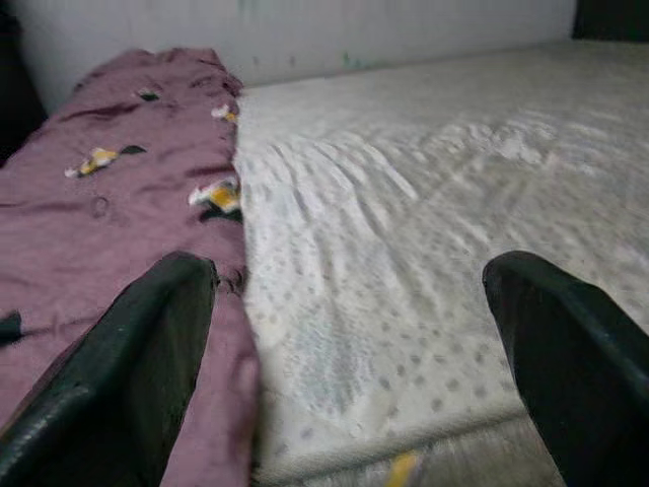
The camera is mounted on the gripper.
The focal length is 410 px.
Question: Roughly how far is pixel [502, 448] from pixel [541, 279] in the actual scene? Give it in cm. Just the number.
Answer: 19.8

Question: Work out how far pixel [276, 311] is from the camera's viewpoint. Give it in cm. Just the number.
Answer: 34.4

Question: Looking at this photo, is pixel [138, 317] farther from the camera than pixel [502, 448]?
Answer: Nope

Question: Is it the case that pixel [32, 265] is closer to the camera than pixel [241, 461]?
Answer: Nope

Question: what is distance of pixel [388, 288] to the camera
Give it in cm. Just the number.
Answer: 35.5

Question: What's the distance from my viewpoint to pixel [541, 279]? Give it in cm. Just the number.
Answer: 8.1

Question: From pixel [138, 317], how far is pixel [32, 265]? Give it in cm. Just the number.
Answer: 44.2

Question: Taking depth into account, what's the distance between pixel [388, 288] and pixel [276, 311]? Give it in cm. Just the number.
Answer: 9.8

